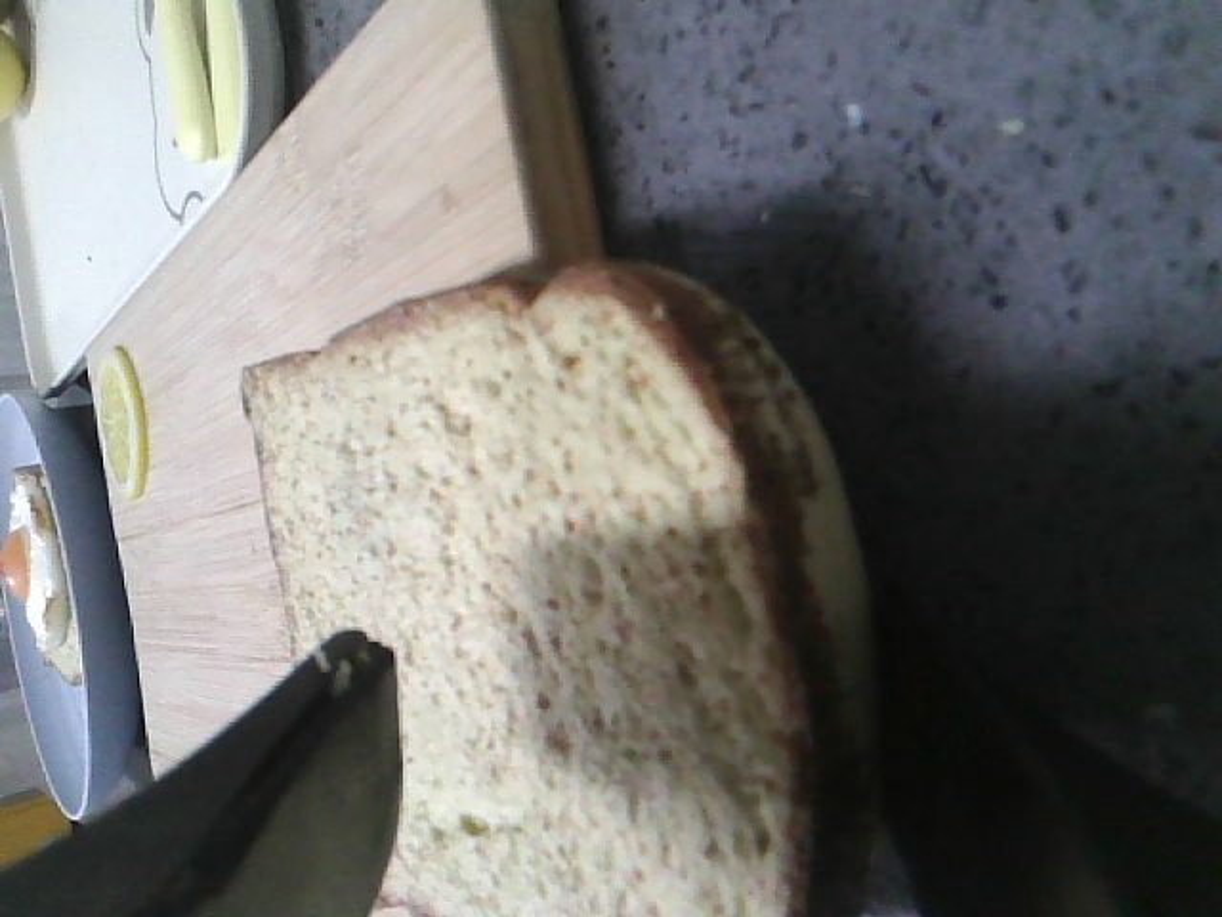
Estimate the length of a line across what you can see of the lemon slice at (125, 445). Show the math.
Actual span ≈ 5.6 cm
Edges: (111, 351), (134, 498)
Span in the image = √((134 - 111)² + (498 - 351)²) = 149 px
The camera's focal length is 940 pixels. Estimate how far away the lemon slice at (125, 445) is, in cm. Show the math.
Distance from the camera = focal length · actual span / span in the image = 940 · 5.6 / 149 = 35.3 cm
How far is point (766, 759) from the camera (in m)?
0.11
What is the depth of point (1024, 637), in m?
0.12
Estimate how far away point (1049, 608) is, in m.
0.12
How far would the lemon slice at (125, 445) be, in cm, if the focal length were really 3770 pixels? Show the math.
Distance from the camera = focal length · actual span / span in the image = 3770 · 5.6 / 149 = 141.7 cm
